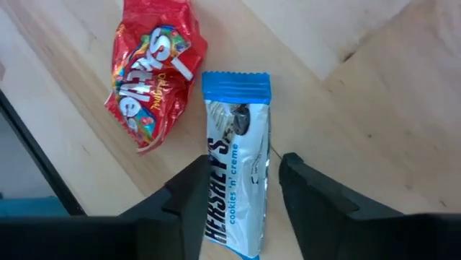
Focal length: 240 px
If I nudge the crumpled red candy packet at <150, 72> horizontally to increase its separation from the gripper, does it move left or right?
left
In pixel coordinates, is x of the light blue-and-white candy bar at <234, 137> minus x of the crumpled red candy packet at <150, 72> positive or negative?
positive
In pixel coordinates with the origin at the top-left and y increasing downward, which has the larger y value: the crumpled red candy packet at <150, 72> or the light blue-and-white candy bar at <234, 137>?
the light blue-and-white candy bar
